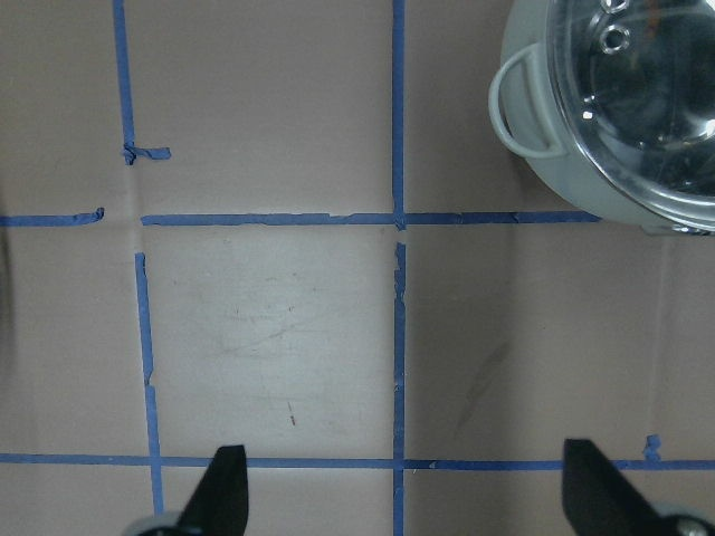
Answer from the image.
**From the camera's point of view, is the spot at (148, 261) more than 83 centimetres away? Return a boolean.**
false

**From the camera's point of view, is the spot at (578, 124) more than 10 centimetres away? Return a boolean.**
true

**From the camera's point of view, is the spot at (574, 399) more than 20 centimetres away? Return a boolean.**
true

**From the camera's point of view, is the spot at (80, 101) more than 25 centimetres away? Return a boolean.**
true

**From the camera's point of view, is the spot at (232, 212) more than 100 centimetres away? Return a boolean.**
false

